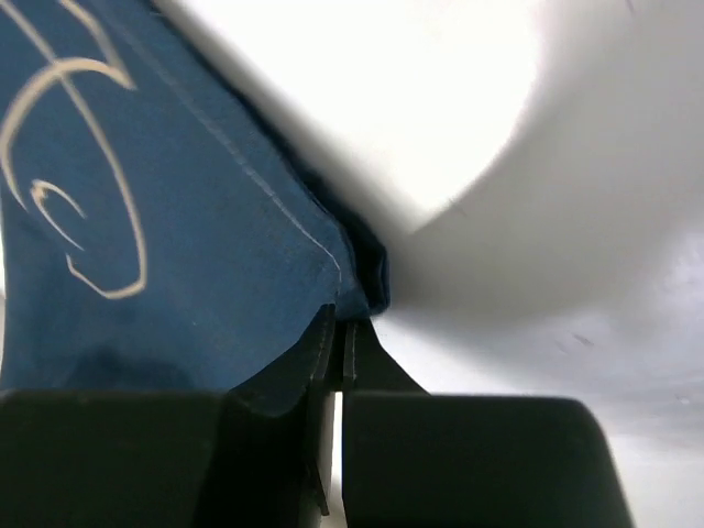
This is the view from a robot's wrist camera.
From where the camera stands, is the cloth at column 166, row 220 or the spot at column 508, row 358 closer?
The spot at column 508, row 358
From where the camera stands, is the spot at column 211, row 306 or the spot at column 146, row 20 closer?
The spot at column 146, row 20
From where the camera stands, is the spot at column 223, row 320 or the spot at column 84, row 331 closer?
The spot at column 223, row 320
From where the camera stands, is the spot at column 35, row 174 or the spot at column 381, row 323 closer?
The spot at column 381, row 323
If you stretched a string from the spot at column 211, row 306 straight to the cloth at column 166, row 220, how long would it be, in metres? Round it.
0.05 m
Can you measure the spot at column 35, row 174 to the spot at column 381, row 323, in metres? Round it.
0.22 m
Measure the spot at column 84, row 331 to the spot at column 508, row 358, straight line. Give it in metres. Round it.
0.32 m
